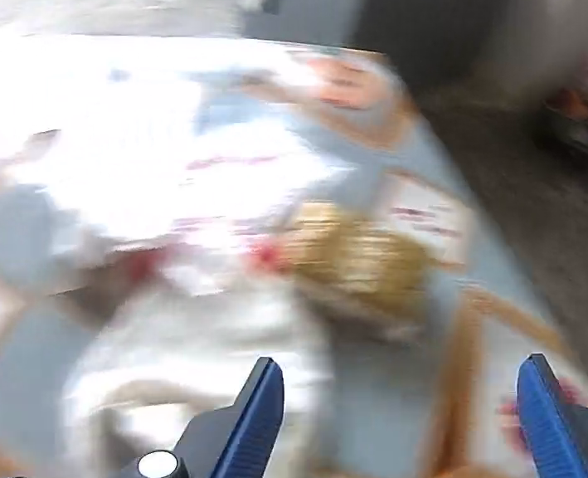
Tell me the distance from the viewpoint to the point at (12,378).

It's roughly 21.6cm from the lens.

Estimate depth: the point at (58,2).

It's 132.9cm away.

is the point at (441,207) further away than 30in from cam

nope

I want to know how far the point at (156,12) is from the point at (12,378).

About 135.9cm.

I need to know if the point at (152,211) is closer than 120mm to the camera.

nope

